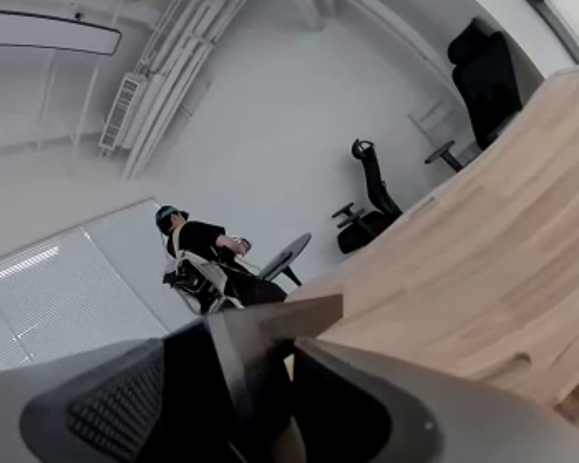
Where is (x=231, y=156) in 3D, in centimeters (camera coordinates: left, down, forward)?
(60.6, -81.3, 260.2)

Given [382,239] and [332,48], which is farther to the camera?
[332,48]

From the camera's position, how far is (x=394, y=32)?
1592 mm

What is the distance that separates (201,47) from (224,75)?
0.42 metres

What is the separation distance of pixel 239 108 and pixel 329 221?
1484mm

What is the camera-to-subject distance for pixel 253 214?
2.72 m

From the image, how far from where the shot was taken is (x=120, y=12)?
134.4 centimetres

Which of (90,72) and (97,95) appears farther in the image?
(97,95)

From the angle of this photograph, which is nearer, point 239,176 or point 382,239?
point 382,239

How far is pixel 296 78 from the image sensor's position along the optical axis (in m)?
2.21

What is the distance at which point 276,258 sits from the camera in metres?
2.27

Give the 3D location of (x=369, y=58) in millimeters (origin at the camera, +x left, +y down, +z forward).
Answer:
(-769, -1481, 1984)

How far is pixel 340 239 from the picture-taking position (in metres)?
2.23

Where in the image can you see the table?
(549, 243)

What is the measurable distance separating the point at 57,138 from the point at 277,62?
254.7cm

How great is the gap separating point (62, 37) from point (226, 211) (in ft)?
7.35

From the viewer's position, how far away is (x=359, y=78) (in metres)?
2.08

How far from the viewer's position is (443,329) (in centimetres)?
39.7
